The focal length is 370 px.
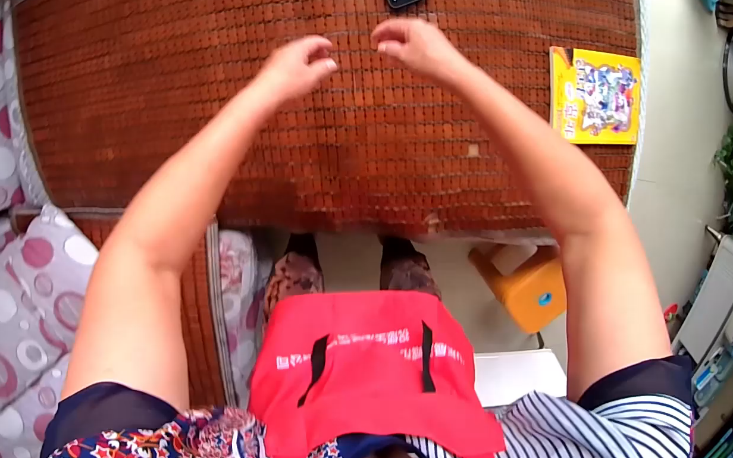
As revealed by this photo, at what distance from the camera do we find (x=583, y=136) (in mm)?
657

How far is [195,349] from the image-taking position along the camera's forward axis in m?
0.898

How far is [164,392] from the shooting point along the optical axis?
0.196 meters

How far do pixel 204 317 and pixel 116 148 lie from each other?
47.3cm

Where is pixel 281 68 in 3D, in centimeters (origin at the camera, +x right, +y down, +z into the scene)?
(-9.3, -18.3, 38.1)

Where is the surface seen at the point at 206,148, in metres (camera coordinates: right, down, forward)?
(-0.149, -0.075, 0.314)

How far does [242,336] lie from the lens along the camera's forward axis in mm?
921

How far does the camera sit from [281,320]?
729mm

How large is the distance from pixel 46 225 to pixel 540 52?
1.201 meters

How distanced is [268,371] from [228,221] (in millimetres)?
354

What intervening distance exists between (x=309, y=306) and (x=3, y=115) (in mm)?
1006

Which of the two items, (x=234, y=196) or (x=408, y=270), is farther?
(x=408, y=270)

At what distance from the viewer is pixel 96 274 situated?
0.231 metres

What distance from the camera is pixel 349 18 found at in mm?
550

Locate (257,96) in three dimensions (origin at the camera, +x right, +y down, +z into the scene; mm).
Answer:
(-114, -142, 361)

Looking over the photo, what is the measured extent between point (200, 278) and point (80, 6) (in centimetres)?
70.4

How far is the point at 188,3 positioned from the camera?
518mm

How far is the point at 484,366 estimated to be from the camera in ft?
5.022

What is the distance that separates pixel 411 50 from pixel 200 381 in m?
1.018

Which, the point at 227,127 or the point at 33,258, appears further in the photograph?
the point at 33,258
